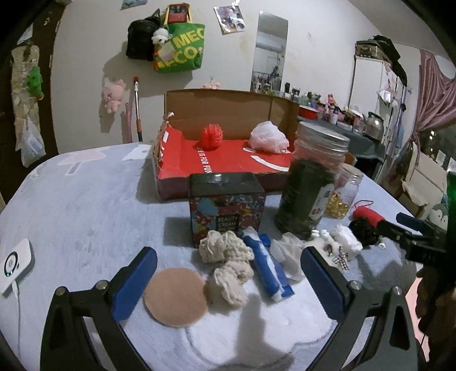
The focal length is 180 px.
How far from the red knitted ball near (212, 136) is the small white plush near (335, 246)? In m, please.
0.311 metres
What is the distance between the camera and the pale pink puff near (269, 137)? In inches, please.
14.9 inches
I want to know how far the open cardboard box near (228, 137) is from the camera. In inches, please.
17.9 inches
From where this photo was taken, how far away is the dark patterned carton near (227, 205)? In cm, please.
14.9 centimetres
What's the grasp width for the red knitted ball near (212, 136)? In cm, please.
4.8 centimetres
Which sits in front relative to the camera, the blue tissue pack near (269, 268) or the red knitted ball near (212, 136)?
the blue tissue pack
